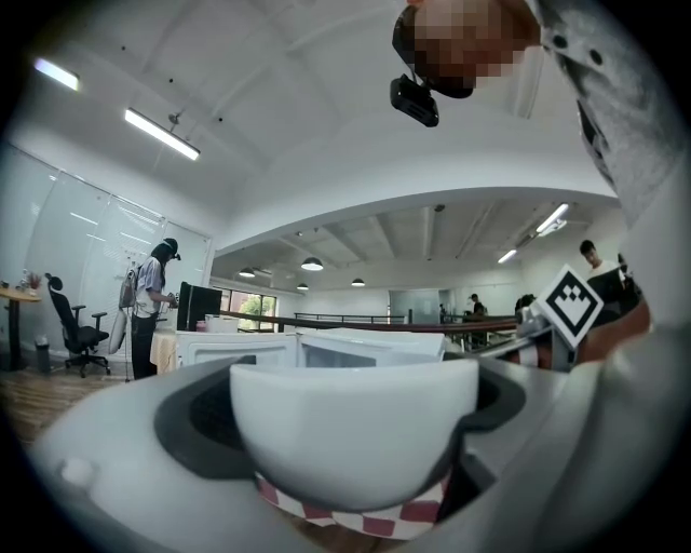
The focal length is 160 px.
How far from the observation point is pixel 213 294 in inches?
58.26

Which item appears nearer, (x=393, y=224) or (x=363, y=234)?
(x=393, y=224)

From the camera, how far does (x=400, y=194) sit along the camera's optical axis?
1.411 m

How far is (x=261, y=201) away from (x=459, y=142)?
2.863 m

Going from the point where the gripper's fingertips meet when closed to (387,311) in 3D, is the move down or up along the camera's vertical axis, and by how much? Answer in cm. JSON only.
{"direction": "down", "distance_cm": 115.3}

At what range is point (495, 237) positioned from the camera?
378.4cm

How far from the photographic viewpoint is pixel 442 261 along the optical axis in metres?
5.199

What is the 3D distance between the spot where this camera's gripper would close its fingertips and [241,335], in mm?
422

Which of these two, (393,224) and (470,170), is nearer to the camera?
(470,170)

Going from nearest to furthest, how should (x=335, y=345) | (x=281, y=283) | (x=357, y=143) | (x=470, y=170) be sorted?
(x=335, y=345), (x=470, y=170), (x=357, y=143), (x=281, y=283)

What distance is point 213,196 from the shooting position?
8.137 feet

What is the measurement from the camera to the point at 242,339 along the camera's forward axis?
1.262 feet

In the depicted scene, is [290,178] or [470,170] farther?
[290,178]

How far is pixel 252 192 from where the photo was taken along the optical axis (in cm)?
261.3

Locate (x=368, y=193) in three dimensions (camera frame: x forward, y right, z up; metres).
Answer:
(1.550, 0.207, 0.842)

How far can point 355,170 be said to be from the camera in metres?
1.693

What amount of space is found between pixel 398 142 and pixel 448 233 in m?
3.660

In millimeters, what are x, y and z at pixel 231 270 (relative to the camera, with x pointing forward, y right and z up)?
(4511, -3687, 182)

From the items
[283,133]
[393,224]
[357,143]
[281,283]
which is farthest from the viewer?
[281,283]

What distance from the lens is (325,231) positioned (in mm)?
4554

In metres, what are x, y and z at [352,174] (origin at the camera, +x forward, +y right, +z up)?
(1.696, 0.048, 1.173)

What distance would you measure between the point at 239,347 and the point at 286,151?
3.227 meters

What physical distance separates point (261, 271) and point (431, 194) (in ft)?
18.183

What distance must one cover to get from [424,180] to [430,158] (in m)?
0.327

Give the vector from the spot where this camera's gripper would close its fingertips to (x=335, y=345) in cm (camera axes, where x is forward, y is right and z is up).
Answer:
(32.6, -4.5, -14.0)

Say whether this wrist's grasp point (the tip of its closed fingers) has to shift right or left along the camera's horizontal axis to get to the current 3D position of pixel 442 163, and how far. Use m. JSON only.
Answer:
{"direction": "right", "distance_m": 0.921}

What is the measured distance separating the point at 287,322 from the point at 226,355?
1.382 metres
